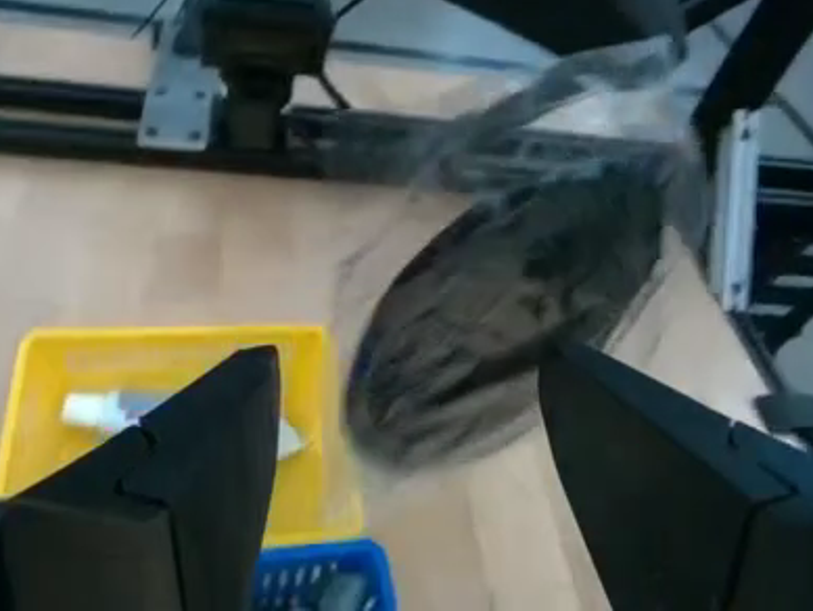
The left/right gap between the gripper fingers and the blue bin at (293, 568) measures 3.1 centimetres to the left.
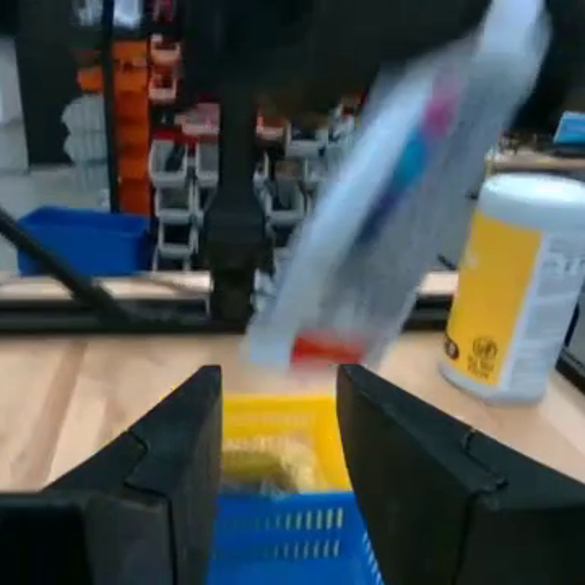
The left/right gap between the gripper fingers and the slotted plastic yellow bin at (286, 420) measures 4.0 centimetres to the right.
